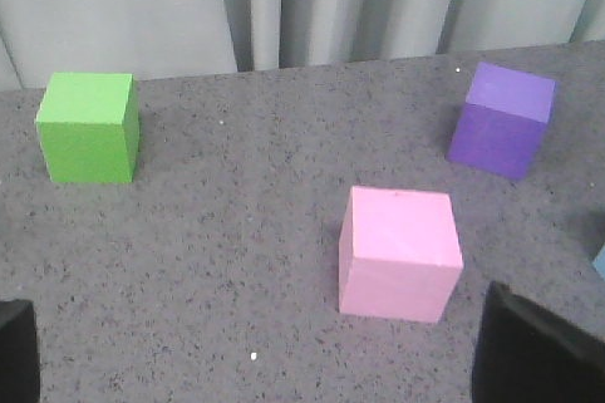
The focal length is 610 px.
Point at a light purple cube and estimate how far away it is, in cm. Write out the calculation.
Position in the image: (498, 134)
Endpoints: (488, 170), (517, 72)
Span in pixels = √((517 - 488)² + (170 - 72)²) = 102 px
Actual span ≈ 7.9 cm
Distance from the camera = focal length · actual span / span in pixels = 610 · 7.9 / 102 = 47.2 cm
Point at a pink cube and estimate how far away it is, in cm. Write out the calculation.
Position in the image: (401, 263)
Endpoints: (395, 318), (406, 191)
Span in pixels = √((406 - 395)² + (318 - 191)²) = 127 px
Actual span ≈ 8.0 cm
Distance from the camera = focal length · actual span / span in pixels = 610 · 8.0 / 127 = 38.4 cm
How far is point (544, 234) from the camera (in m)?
0.447
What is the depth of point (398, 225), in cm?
36.8
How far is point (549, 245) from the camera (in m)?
0.440
